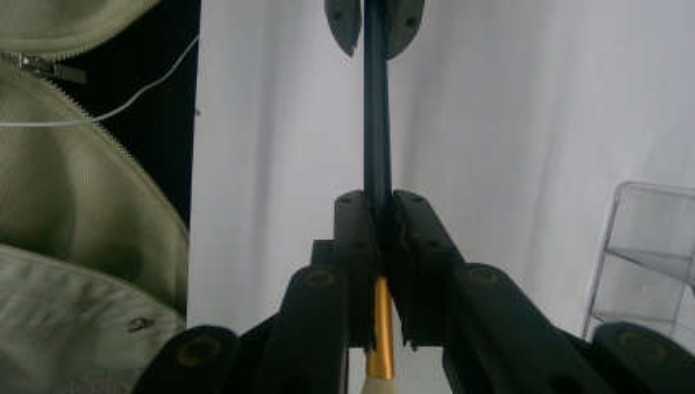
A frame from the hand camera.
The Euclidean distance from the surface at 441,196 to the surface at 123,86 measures 214 mm.
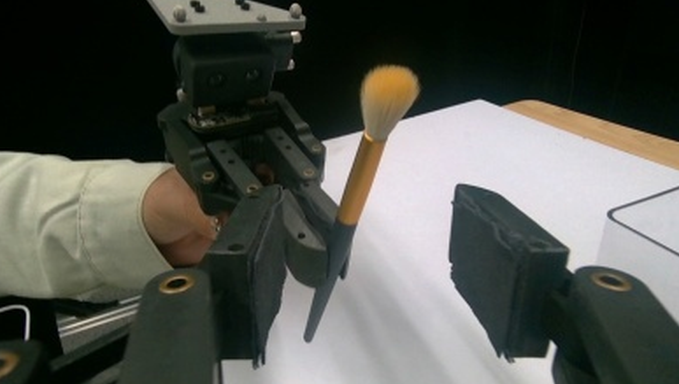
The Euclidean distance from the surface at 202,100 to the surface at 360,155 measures 127 mm.
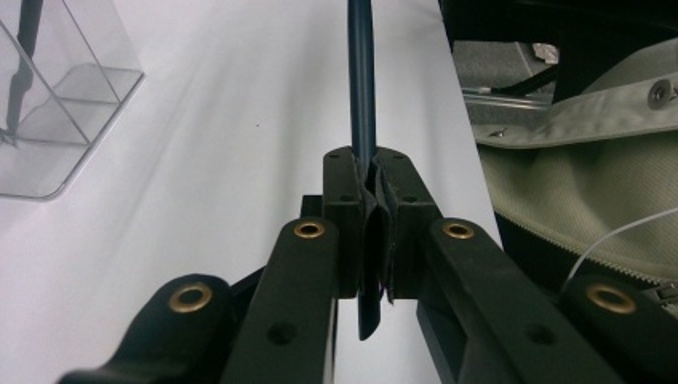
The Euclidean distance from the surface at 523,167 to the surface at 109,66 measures 316 mm.
